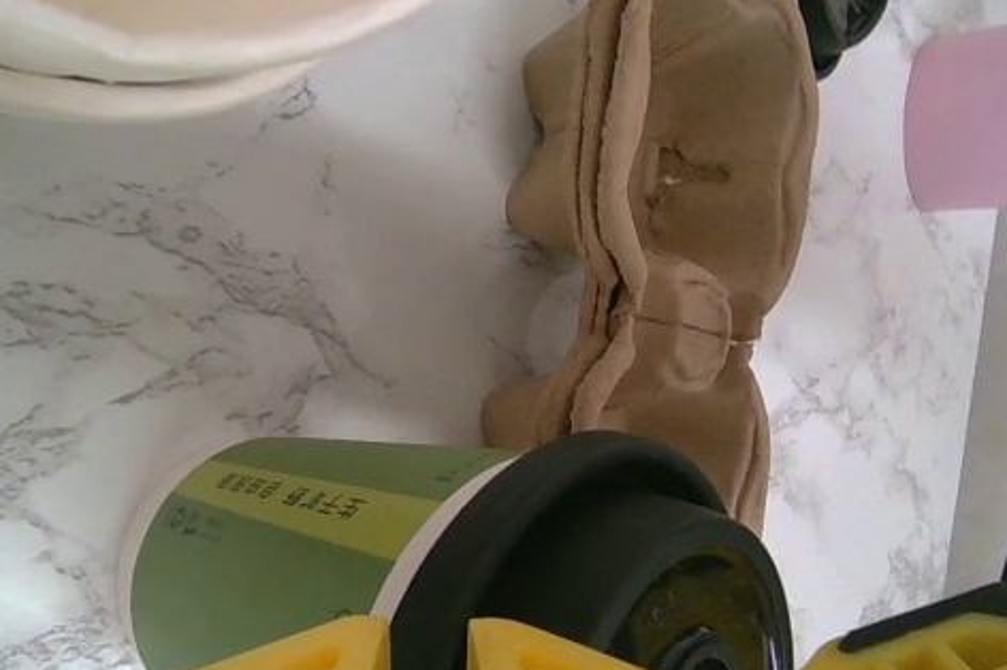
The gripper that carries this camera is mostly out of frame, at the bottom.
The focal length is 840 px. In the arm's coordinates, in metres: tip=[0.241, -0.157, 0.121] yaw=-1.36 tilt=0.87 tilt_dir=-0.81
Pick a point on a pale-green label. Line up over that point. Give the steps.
Pale-green label: at (306, 508)
Spot straight below the gripper: (424, 656)
Gap right in the picture ~ 0.019 m (measured in the arm's xy plane; from this camera angle, the point appears left of the landing spot)
Gap up in the picture ~ 0.006 m
Picture right, in the arm's axes = (cos(yaw), sin(yaw)) = (cos(-1.36), sin(-1.36)) = (0.209, -0.978)
Picture up, in the arm's axes = (-sin(yaw), cos(yaw)) = (0.978, 0.209)
Move = gap right * picture right + gap up * picture up = 0.019 * (0.209, -0.978) + 0.006 * (0.978, 0.209) = (0.010, -0.017) m
Goal = tip + move = (0.241, -0.157) + (0.010, -0.017) = (0.251, -0.174) m
Distance to move = sqrt(0.010**2 + (-0.017)**2) = 0.01972 m
Already lined up (within 0.02 m)? 0.01972 < 0.02, so yes
